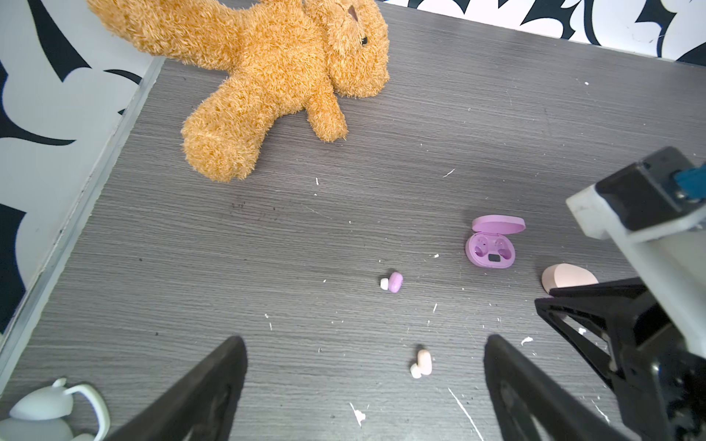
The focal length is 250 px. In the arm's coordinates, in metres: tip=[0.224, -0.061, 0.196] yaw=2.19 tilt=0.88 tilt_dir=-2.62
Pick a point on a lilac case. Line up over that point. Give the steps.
Lilac case: at (489, 247)
Going straight down, the gripper lands at: (339, 336)
Gap right in the picture: about 0.181 m
Gap up in the picture: about 0.092 m
Picture right, in the arm's axes = (cos(yaw), sin(yaw)) = (cos(2.19), sin(2.19)) = (-0.580, 0.814)
Picture up, in the arm's axes = (-sin(yaw), cos(yaw)) = (-0.814, -0.580)
Move = gap right * picture right + gap up * picture up = 0.181 * (-0.580, 0.814) + 0.092 * (-0.814, -0.580) = (-0.180, 0.094) m
Target = tip + move = (0.224, -0.061) + (-0.180, 0.094) = (0.044, 0.033) m
Distance to move = sqrt((-0.180)^2 + 0.094^2) = 0.203 m
Already lined up (within 0.02 m)? 0.203 >= 0.02, so no
